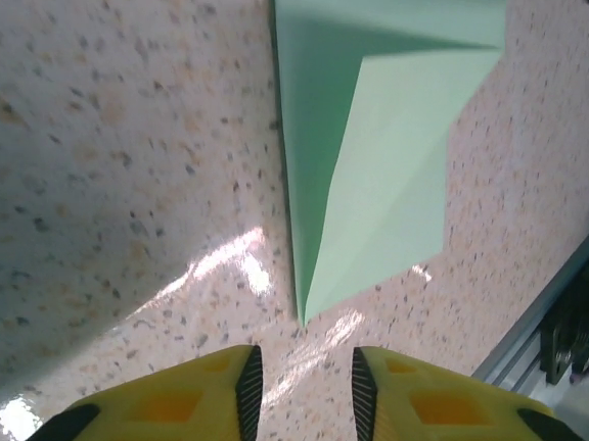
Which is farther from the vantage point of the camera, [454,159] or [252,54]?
[454,159]

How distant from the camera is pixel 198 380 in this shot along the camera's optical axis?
72 millimetres

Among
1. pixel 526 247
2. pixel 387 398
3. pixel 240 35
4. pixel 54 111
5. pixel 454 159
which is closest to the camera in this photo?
pixel 387 398

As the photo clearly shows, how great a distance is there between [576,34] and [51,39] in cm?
30.2

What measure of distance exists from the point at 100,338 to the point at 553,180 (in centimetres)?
29.3

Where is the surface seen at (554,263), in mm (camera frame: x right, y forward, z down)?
(204, 305, 34)

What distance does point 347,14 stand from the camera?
0.130 m

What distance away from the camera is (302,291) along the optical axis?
14.4 centimetres

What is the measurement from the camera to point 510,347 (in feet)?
0.919

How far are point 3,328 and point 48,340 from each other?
10 millimetres

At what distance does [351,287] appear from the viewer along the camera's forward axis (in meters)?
0.161

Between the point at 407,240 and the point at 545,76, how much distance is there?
151mm

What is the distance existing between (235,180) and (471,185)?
0.140 metres

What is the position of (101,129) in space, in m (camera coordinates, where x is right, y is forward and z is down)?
(-0.046, 0.095, -0.022)

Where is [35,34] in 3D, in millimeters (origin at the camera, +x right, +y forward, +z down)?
(-55, 84, -40)

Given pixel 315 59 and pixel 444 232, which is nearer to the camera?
pixel 315 59

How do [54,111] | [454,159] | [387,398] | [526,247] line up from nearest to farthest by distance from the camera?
[387,398]
[54,111]
[454,159]
[526,247]

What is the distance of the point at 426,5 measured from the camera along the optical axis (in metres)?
0.146

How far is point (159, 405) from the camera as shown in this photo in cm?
7.0

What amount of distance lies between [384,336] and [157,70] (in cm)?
14.4

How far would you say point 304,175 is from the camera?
132mm

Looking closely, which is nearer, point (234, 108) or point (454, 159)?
point (234, 108)

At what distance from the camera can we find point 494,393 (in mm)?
66
